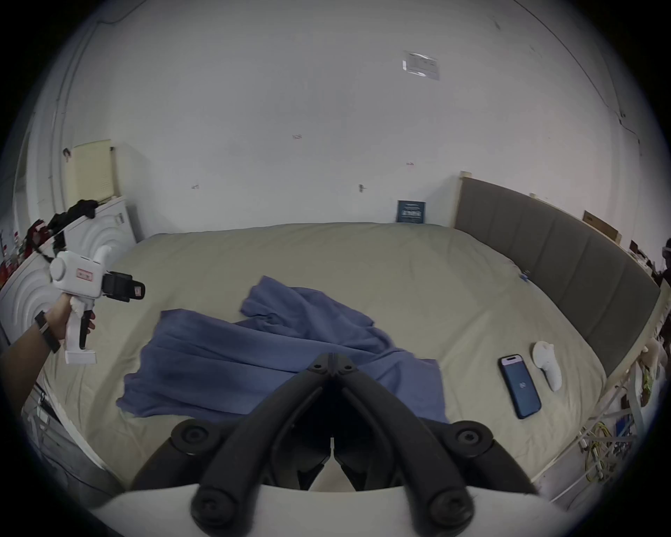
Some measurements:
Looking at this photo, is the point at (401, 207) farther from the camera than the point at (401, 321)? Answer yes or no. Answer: Yes.
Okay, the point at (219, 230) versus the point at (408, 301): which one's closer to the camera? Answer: point at (408, 301)
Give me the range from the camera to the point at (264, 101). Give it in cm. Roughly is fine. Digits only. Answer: 74
